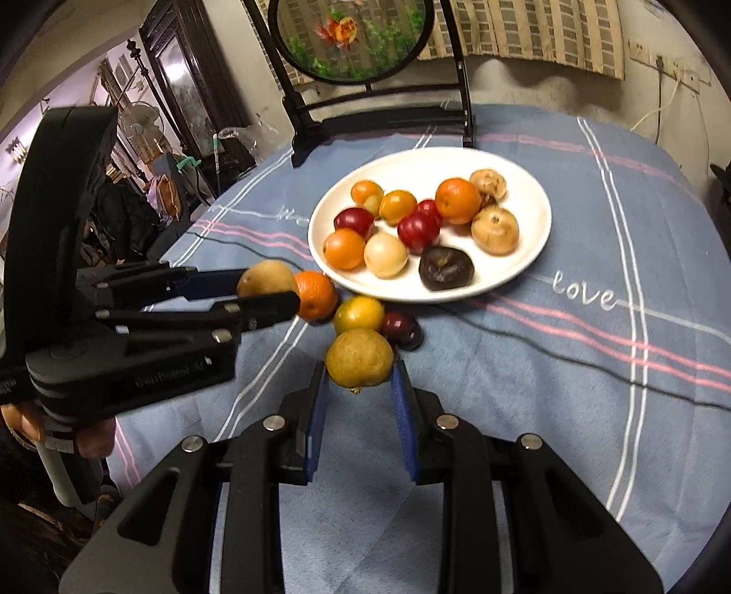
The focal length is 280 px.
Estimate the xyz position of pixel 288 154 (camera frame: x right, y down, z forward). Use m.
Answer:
(-0.164, -0.323, 0.555)

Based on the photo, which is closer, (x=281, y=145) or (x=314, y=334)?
(x=314, y=334)

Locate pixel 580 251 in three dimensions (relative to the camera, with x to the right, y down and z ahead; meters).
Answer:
(0.212, -0.046, 0.209)

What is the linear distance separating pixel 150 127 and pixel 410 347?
242.5cm

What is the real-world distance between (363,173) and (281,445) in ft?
1.140

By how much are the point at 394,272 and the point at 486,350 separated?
102mm

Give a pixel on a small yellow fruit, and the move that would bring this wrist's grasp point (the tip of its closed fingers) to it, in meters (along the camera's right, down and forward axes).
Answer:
(360, 357), offset (-0.002, -0.013, -0.019)

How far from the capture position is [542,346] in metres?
0.177

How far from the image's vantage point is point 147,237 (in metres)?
1.419

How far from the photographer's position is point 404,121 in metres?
0.433

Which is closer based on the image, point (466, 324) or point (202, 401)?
point (466, 324)

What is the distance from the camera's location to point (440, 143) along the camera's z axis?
418 millimetres

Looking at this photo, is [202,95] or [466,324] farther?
[202,95]

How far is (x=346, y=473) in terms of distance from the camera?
0.546 ft

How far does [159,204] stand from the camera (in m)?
1.567

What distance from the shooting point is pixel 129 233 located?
1.306 m

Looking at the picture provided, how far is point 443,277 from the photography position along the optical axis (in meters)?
0.211

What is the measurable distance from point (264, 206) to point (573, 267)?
44.7 cm
